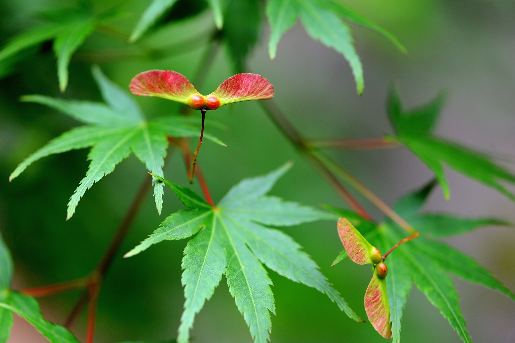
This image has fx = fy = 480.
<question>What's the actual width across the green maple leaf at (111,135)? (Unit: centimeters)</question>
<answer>4.8</answer>
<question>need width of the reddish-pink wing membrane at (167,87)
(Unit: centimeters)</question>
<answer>0.5</answer>
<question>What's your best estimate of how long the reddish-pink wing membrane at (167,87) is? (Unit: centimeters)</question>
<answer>1.4</answer>
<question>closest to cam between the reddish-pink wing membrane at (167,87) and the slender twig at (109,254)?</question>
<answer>reddish-pink wing membrane</answer>
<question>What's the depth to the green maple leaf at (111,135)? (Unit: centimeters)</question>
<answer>11.6</answer>
